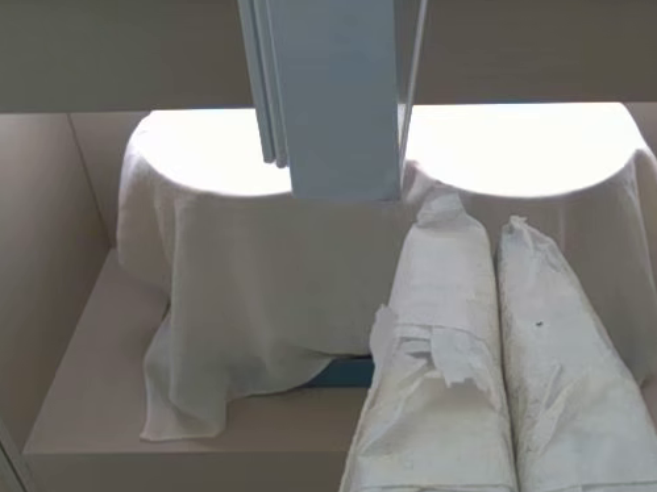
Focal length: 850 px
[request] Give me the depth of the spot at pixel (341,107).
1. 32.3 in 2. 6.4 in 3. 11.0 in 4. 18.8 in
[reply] 3.
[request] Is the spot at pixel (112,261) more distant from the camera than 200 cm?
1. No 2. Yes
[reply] 1.
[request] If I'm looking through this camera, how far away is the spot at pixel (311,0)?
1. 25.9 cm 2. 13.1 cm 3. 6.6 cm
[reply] 1.
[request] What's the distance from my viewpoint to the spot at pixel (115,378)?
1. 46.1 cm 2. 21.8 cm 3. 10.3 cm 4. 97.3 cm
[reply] 4.
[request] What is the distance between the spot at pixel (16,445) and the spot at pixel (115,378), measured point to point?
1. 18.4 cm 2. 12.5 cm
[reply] 2.
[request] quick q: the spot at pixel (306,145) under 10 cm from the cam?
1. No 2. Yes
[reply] 1.
